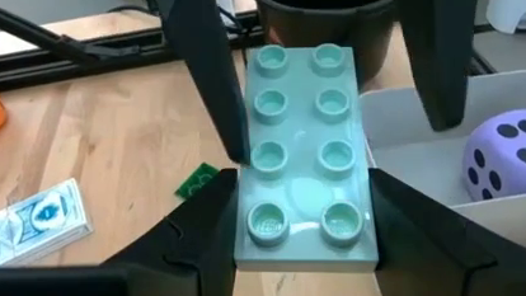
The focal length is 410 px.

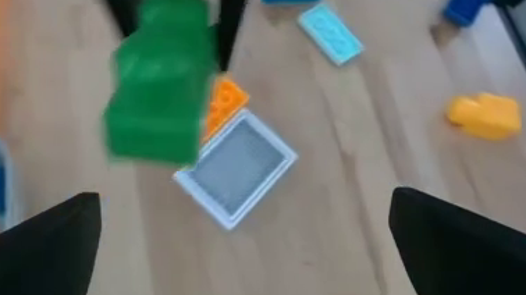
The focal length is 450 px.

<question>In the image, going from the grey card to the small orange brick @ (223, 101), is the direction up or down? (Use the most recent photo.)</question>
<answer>Up</answer>
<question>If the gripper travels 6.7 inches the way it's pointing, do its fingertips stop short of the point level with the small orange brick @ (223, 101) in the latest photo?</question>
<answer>Yes</answer>
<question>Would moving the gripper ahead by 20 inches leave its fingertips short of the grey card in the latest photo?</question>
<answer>No</answer>
